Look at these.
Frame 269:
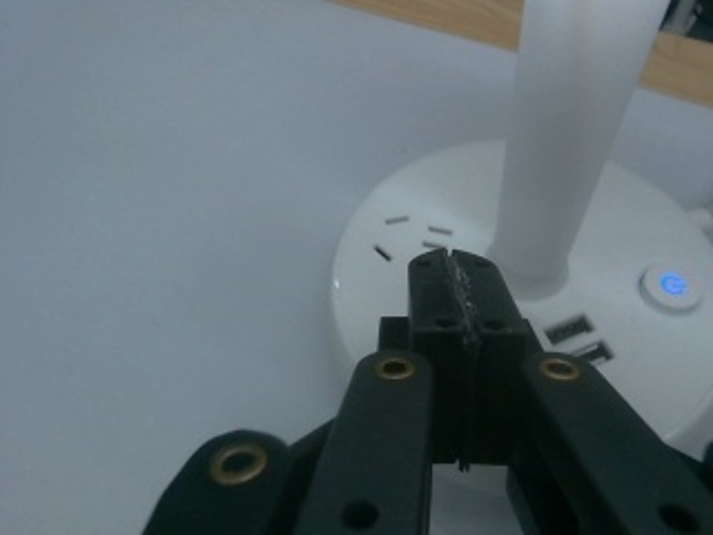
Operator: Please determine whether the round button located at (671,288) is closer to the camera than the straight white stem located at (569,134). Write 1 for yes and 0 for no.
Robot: 0
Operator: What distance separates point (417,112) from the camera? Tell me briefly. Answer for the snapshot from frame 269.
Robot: The image puts point (417,112) at a depth of 23.0 centimetres.
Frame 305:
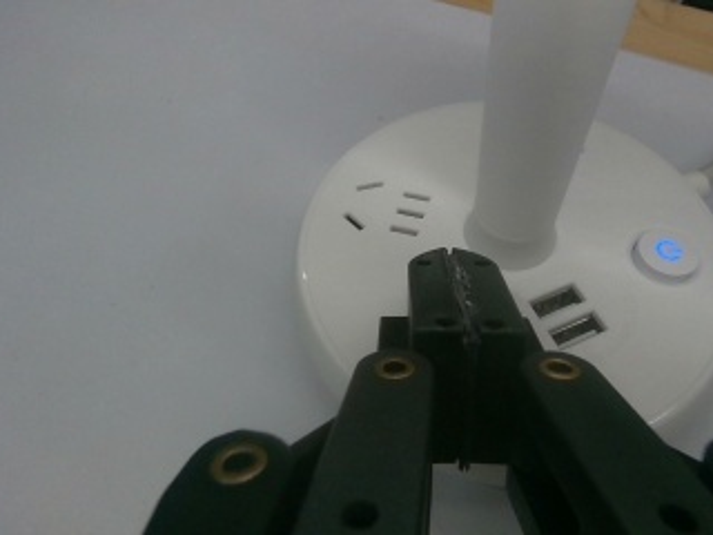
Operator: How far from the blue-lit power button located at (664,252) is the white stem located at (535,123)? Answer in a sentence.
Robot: A string stretched from the white stem located at (535,123) to the blue-lit power button located at (664,252) would measure 5.8 centimetres.
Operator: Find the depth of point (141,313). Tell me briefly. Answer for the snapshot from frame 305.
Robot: In camera coordinates, point (141,313) has a depth of 16.0 centimetres.
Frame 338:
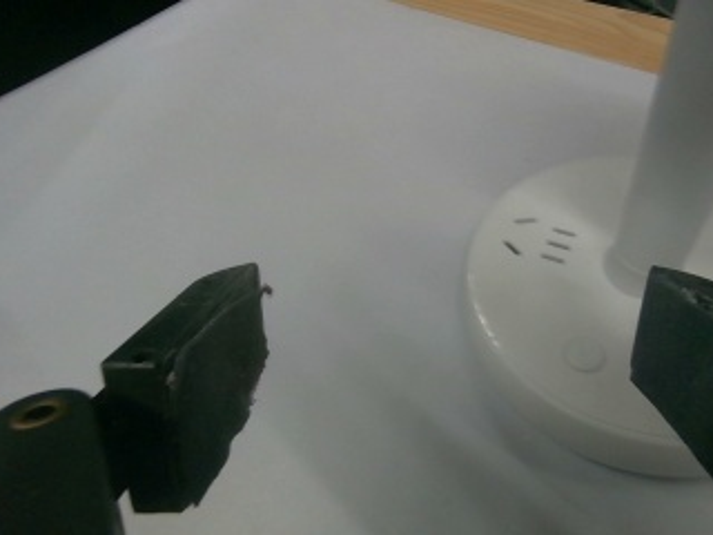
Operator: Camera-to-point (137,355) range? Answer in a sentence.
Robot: From where the picture was taken, point (137,355) is about 6.7 centimetres away.
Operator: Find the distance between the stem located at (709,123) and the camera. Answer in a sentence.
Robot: The distance from the camera to the stem located at (709,123) is 9.7 centimetres.
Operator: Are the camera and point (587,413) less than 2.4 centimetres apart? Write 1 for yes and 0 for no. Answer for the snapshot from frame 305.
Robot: 0
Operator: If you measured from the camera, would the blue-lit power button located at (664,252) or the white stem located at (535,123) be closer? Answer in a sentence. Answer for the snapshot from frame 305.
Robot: Comparing the blue-lit power button located at (664,252) with the white stem located at (535,123), the nearer to the camera is the white stem.
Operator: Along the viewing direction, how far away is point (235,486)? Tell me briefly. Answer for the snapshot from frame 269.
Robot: Point (235,486) appears at a camera distance of 5.4 centimetres.
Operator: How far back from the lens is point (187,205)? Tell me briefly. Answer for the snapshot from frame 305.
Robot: The z-distance from the camera to point (187,205) is 18.4 centimetres.
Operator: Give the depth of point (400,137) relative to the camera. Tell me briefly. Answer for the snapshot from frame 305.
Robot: Point (400,137) lies at roughly 15.1 centimetres from the camera.
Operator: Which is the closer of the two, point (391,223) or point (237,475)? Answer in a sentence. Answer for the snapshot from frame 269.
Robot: Comparing point (391,223) with point (237,475), the nearer to the camera is point (237,475).
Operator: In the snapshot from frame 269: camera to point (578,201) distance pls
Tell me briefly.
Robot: Point (578,201) lies at roughly 10.5 centimetres from the camera.
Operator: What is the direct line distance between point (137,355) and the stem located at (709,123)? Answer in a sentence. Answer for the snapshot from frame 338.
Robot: Point (137,355) and the stem located at (709,123) sit about 11.7 centimetres from each other.
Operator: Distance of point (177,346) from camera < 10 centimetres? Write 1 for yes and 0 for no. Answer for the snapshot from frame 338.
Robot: 1
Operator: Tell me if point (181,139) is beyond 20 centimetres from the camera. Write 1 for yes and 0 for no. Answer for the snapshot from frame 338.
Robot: 1
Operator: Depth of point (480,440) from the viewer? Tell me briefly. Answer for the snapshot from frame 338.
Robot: The range from the camera to point (480,440) is 15.7 centimetres.
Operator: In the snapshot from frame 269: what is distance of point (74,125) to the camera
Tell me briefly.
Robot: The camera's distance to point (74,125) comes out to 24.8 centimetres.
